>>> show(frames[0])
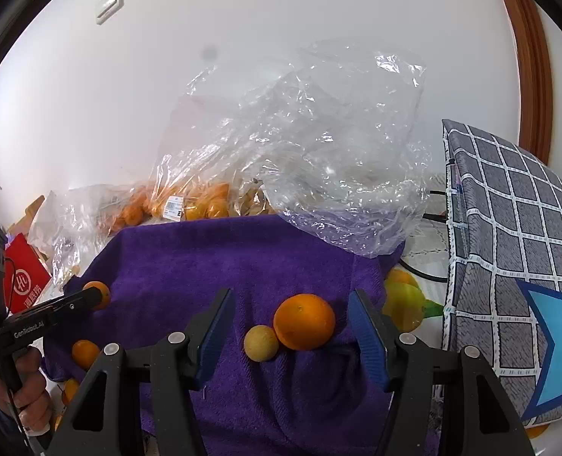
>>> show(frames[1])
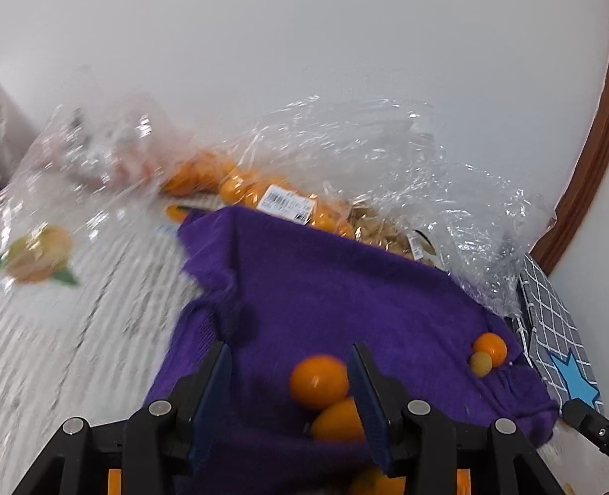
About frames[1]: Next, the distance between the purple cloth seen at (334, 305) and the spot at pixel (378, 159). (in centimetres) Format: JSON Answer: {"result_cm": 22.9}
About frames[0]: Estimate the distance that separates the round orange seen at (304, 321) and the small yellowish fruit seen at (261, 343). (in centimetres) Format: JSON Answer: {"result_cm": 3.1}
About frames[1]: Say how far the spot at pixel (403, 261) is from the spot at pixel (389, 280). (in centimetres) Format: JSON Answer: {"result_cm": 2.7}
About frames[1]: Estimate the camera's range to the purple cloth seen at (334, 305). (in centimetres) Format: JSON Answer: {"result_cm": 25.7}
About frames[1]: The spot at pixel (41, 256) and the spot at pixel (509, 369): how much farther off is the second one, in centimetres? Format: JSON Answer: {"result_cm": 10.8}
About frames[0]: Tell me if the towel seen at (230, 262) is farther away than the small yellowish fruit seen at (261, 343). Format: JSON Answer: {"result": true}
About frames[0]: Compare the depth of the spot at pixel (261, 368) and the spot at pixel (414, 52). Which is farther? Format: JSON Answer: {"result": "spot at pixel (414, 52)"}
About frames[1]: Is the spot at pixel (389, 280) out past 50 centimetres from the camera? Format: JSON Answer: {"result": false}
